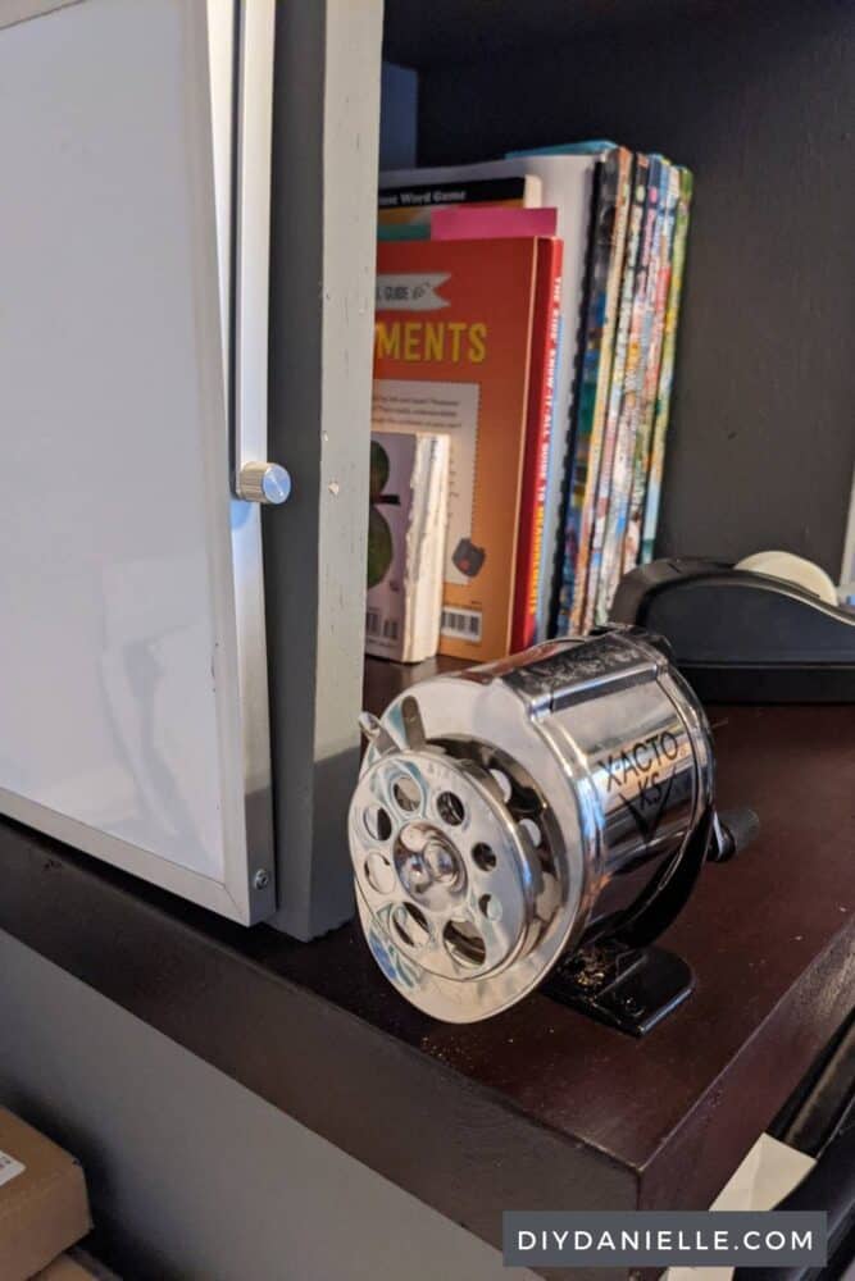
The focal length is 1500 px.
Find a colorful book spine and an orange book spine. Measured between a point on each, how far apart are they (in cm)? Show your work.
Colorful book spine: at (596, 367), depth ≈ 72.7 cm
Orange book spine: at (468, 402), depth ≈ 70.2 cm
Difference in the image plane ≈ 6.6 cm
Depth difference = 72.7 - 70.2 = 2.5 cm
Total distance = √(difference in the image plane² + depth difference²) = √(6.6² + 2.5²) = 7.1 cm
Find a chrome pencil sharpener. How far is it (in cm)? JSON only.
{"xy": [537, 830], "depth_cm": 45.1}
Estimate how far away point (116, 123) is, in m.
0.492
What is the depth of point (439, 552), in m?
0.717
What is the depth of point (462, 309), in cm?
69.7
